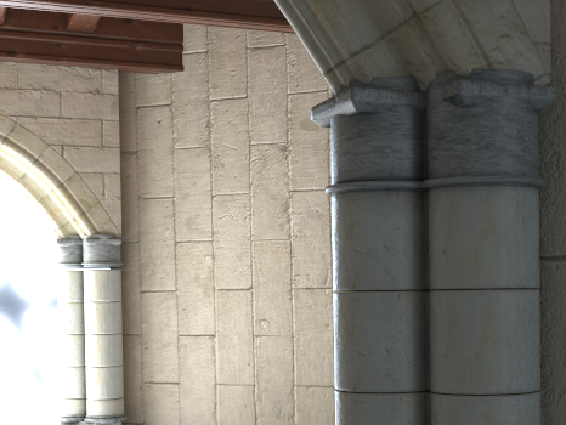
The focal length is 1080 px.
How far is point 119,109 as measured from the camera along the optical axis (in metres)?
8.27

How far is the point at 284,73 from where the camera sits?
766 centimetres

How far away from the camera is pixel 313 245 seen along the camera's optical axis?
747cm

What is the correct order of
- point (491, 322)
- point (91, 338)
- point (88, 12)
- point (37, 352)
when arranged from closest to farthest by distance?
point (491, 322)
point (88, 12)
point (91, 338)
point (37, 352)

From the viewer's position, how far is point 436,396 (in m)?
2.36

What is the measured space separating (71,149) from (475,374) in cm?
595

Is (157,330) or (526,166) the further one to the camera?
(157,330)

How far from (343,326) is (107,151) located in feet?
18.7

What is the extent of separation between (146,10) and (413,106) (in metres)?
4.25

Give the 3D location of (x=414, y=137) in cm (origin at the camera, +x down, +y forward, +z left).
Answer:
(-17, 245, -30)

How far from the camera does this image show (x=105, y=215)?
7.92 meters

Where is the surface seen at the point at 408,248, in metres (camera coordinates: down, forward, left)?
(0.08, 2.43, -0.28)

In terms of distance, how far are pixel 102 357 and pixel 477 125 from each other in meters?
5.84

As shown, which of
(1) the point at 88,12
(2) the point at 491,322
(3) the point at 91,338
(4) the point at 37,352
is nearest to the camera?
(2) the point at 491,322

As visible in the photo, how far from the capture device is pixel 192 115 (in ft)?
26.2

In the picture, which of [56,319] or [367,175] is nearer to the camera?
[367,175]

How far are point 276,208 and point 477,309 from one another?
5.34m

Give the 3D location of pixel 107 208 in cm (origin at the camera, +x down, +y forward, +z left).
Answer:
(-2, 793, 124)

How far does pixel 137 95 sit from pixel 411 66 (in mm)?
5923

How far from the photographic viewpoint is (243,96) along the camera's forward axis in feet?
25.6

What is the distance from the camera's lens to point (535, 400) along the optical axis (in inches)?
92.0

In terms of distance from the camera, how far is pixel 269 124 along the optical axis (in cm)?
769

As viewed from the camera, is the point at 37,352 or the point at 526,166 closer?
the point at 526,166
